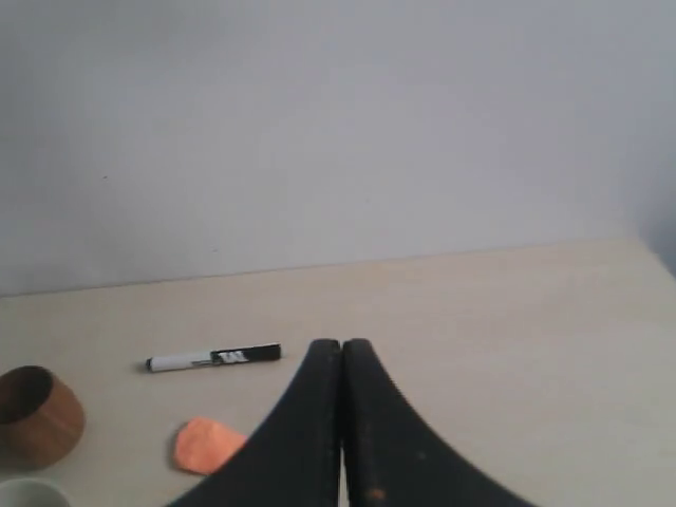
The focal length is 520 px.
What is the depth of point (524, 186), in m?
0.628
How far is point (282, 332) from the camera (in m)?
0.608
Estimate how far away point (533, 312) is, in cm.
60.2
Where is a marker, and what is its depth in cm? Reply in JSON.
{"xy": [261, 353], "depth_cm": 57.0}
